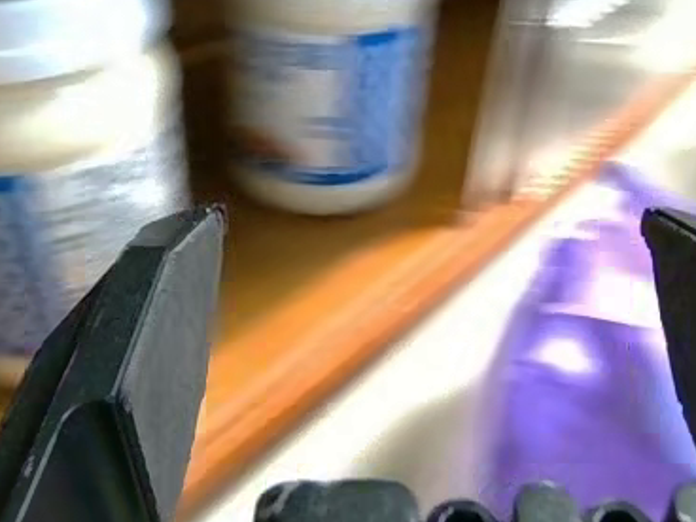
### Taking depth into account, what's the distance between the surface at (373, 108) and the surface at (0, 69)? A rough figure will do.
About 12cm.

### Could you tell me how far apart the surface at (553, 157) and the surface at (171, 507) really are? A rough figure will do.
About 22cm.

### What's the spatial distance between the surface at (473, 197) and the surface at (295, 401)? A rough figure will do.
About 10cm.

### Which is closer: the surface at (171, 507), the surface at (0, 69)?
The surface at (171, 507).

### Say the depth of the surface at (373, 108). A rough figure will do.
About 23cm.

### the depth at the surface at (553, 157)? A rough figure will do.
About 27cm.

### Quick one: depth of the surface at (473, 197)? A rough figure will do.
About 25cm.

